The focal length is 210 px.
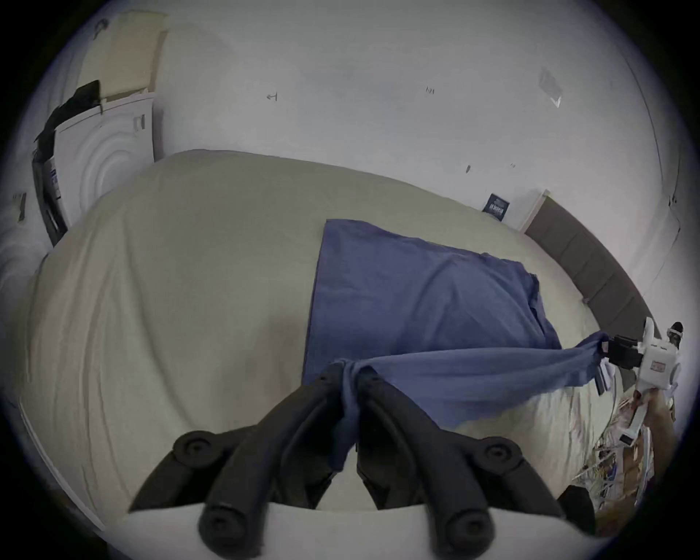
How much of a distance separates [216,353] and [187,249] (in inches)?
7.50

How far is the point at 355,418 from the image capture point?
0.083m

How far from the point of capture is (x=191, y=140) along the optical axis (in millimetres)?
655

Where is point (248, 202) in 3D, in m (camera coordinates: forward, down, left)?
(0.395, -0.171, 0.222)

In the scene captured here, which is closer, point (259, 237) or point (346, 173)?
point (259, 237)

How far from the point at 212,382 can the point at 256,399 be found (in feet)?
0.159

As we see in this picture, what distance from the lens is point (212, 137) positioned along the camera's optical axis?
67.0cm

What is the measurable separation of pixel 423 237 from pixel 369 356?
0.339 meters

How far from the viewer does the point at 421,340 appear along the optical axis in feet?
0.836

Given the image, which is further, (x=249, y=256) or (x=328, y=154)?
(x=328, y=154)

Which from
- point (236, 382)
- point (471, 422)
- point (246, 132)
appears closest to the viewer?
point (236, 382)

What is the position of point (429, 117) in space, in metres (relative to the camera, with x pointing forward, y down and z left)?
(0.678, -0.716, -0.347)

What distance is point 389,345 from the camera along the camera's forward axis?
24.0cm

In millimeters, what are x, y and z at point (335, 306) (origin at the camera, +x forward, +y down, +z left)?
(260, 33, 19)

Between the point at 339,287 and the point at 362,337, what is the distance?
0.261 ft

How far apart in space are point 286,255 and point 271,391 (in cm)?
19.9

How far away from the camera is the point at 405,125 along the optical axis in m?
0.714

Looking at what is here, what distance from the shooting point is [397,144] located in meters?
0.774

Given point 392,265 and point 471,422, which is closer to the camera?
point 471,422

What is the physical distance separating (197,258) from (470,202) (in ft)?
3.981

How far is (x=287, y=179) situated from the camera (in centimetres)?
54.5

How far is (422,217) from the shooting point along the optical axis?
56.8cm

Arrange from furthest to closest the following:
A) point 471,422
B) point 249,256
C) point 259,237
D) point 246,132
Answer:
point 246,132
point 259,237
point 249,256
point 471,422
